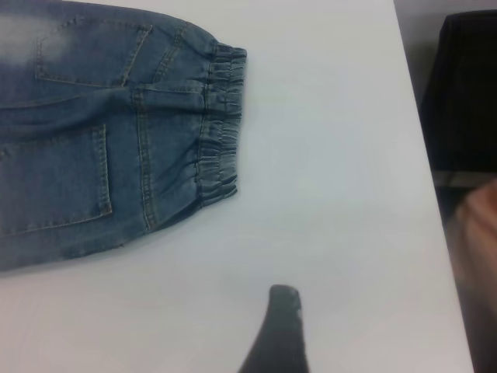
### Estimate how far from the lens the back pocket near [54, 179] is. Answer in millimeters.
Approximately 487 millimeters.

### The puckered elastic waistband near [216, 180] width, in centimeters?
Roughly 4.0 centimeters.

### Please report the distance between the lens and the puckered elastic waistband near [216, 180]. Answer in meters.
The puckered elastic waistband near [216, 180] sits about 0.488 meters away.

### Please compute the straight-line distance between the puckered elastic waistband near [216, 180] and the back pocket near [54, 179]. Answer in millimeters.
Best guess: 165 millimeters.

